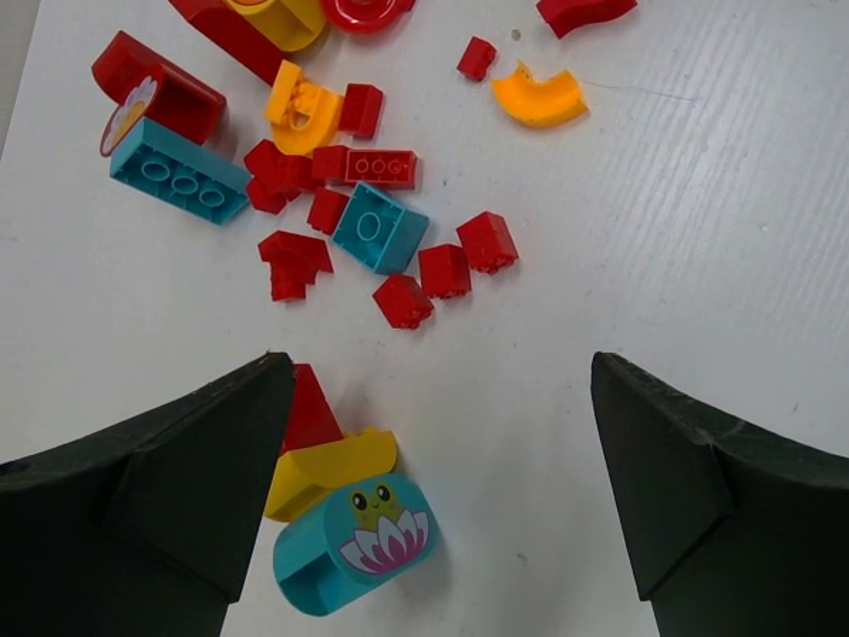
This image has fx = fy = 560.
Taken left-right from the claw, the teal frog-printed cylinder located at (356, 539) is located 3.2 cm to the left.
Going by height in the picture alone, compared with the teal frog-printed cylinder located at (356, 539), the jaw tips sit higher.
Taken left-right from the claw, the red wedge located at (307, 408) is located 5.6 cm to the left.
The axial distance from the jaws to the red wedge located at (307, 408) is 2.9 cm.
